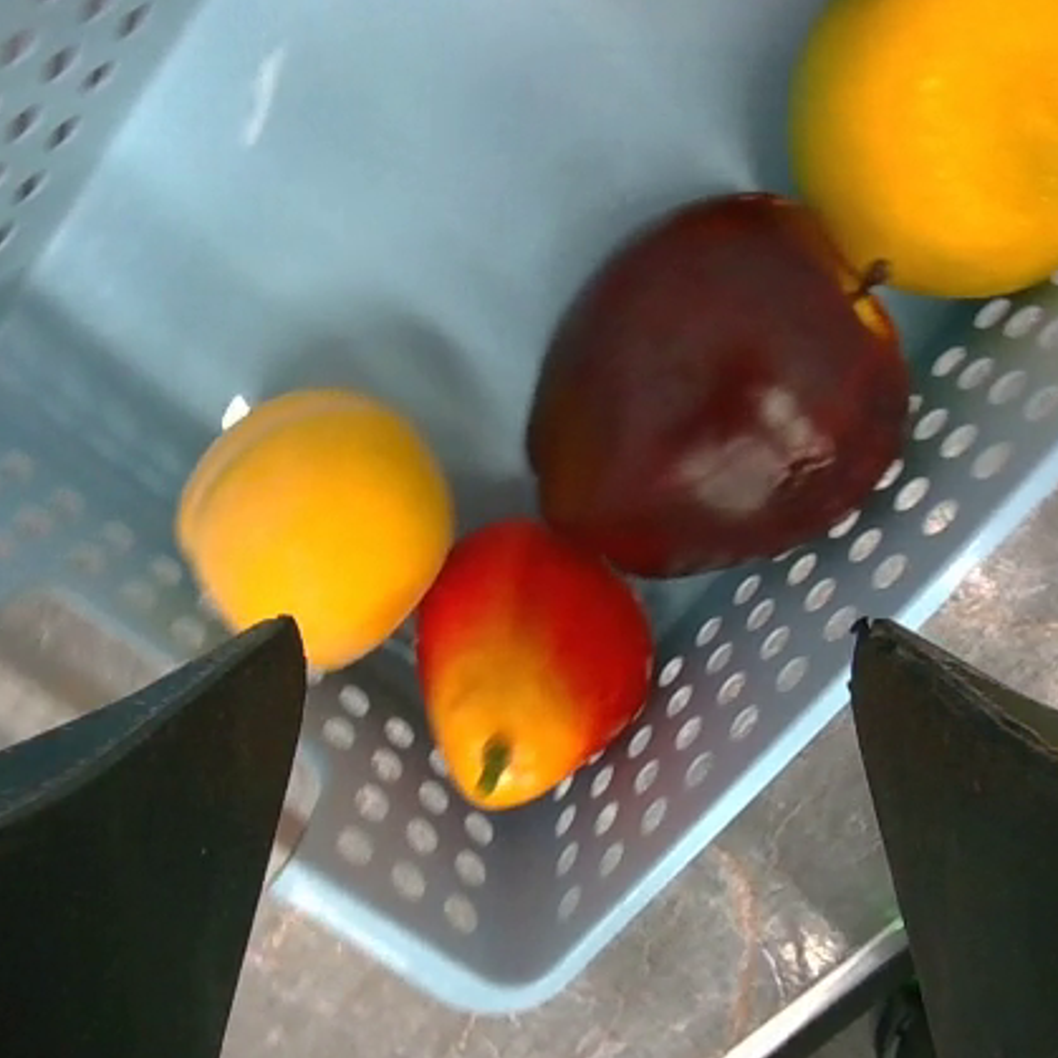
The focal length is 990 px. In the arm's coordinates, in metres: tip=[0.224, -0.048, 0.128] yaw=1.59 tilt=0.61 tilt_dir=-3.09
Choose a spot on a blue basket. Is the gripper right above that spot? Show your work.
Blue basket: at (107, 165)
Going straight down, the gripper lands at: (581, 511)
Error right in the image ~ -0.119 m
Error up in the image ~ 0.076 m
Image right, in the arm's axes = (cos(yaw), sin(yaw)) = (cos(1.59), sin(1.59)) = (-0.019, 1.000)
Image up, in the arm's axes = (-sin(yaw), cos(yaw)) = (-1.000, -0.019)
Move = error right * image right + error up * image up = -0.119 * (-0.019, 1.000) + 0.076 * (-1.000, -0.019) = (-0.074, -0.120) m
Target = tip + move = (0.224, -0.048) + (-0.074, -0.120) = (0.150, -0.168) m
Length of the move = sqrt((-0.074)**2 + (-0.120)**2) = 0.141 m
Lined up (within 0.02 m)? 0.141 >= 0.02, so no
